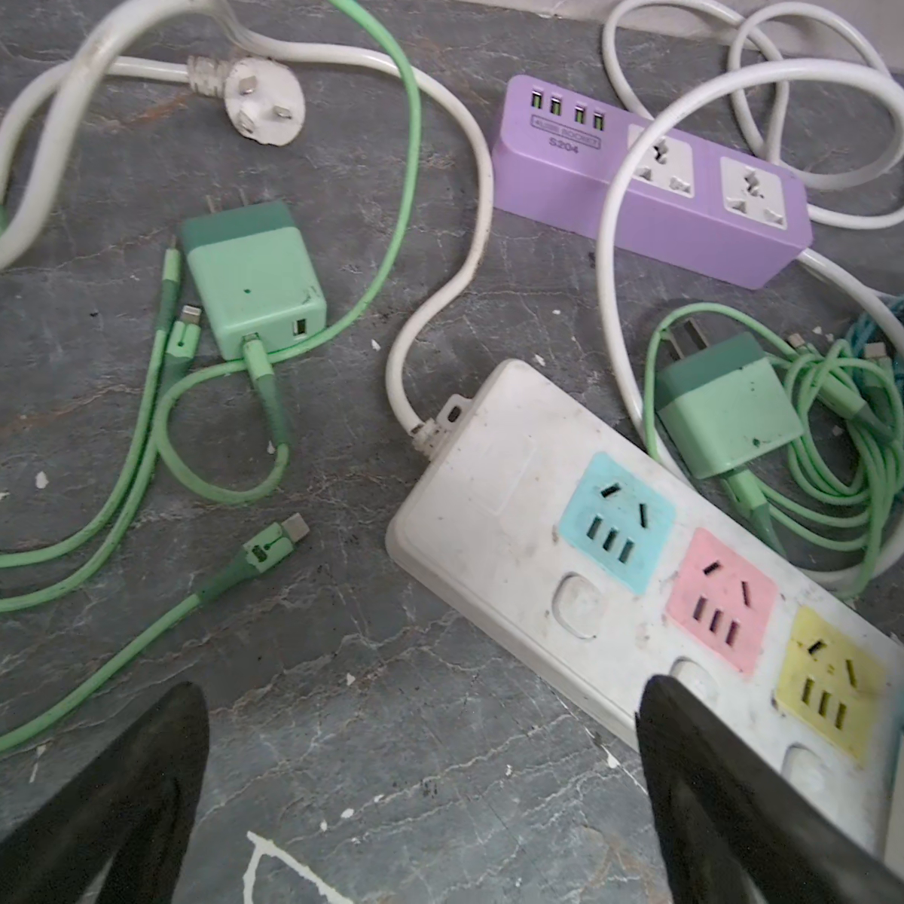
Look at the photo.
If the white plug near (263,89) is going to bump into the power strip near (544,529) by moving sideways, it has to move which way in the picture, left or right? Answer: Right
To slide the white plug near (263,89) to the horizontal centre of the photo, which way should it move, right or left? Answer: Right
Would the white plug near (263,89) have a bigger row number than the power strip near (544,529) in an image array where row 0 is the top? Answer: No
